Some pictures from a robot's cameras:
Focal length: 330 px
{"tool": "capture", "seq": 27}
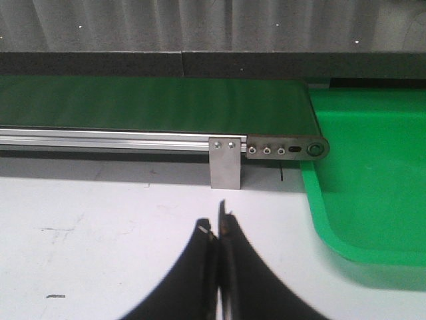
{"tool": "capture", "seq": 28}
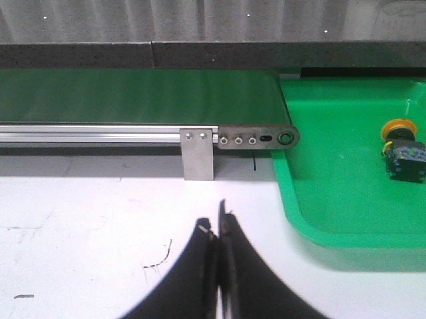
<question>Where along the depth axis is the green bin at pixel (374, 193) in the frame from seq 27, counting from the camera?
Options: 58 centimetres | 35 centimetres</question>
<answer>35 centimetres</answer>
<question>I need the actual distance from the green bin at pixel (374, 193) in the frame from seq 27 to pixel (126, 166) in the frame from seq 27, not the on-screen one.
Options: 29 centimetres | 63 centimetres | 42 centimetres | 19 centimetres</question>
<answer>29 centimetres</answer>
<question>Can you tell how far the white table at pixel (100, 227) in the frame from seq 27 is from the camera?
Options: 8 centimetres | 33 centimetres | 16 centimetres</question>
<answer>33 centimetres</answer>
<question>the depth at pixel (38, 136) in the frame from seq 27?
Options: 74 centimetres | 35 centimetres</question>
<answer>35 centimetres</answer>
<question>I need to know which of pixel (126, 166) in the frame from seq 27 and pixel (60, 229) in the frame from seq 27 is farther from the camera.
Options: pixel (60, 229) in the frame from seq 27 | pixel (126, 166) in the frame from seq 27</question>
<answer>pixel (126, 166) in the frame from seq 27</answer>
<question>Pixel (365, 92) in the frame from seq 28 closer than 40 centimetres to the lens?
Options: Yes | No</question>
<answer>No</answer>
